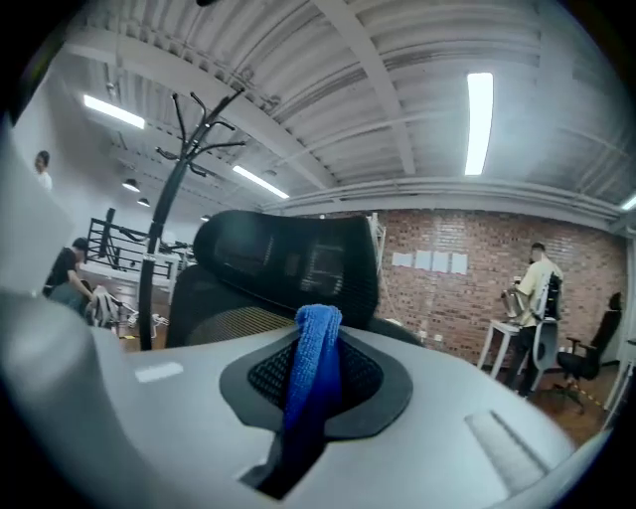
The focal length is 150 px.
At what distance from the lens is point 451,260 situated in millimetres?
1876

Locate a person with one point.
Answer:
(537, 297)

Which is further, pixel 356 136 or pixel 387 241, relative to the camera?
pixel 387 241

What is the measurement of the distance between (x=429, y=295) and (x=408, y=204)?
63.46 inches

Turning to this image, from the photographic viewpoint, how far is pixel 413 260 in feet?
7.31

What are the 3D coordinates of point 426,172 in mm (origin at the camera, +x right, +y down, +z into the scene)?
(1867, -1382, 2116)

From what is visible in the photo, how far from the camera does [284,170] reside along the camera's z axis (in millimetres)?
3060

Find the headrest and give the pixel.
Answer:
[288, 262]

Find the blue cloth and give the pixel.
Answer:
[316, 369]

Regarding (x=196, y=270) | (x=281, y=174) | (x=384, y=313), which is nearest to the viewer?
(x=196, y=270)

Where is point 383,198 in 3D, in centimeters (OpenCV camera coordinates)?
(126.4, -106.4, 277.0)

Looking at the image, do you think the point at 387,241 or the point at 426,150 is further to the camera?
the point at 387,241

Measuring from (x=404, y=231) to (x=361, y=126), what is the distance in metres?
1.79

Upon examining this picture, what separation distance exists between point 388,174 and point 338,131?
1.27 metres

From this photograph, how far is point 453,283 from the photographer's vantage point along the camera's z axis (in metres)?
1.80

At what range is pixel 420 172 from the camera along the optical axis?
217.6 centimetres

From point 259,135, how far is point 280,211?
116.59 inches

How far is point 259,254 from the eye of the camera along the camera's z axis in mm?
257

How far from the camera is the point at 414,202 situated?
2.38m

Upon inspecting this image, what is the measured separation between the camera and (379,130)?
170.0 centimetres
